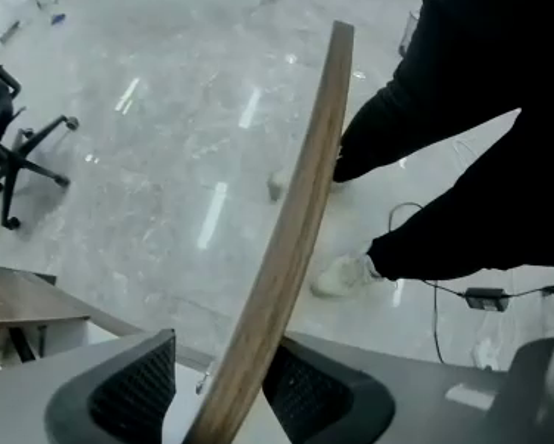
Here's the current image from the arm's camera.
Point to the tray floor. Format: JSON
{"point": null}

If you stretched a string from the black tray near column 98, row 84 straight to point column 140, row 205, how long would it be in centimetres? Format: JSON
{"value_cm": null}

